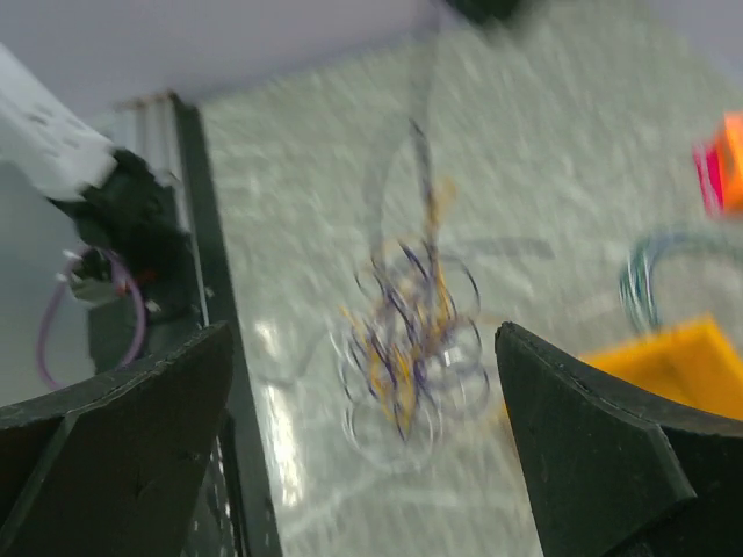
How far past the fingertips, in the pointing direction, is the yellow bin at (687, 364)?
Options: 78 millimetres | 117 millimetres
117 millimetres
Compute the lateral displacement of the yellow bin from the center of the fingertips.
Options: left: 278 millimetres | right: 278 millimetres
right: 278 millimetres
